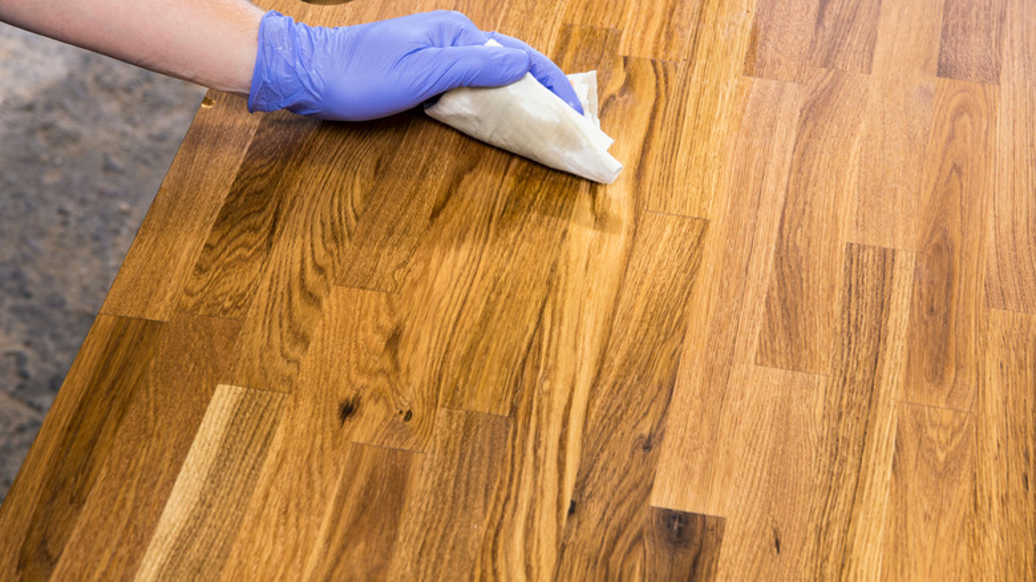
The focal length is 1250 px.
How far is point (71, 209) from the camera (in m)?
0.996
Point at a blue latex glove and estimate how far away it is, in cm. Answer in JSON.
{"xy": [387, 64], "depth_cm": 84.9}
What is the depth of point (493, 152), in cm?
87.4
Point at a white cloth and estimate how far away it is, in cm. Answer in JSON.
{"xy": [535, 124], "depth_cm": 84.1}
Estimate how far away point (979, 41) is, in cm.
90.8
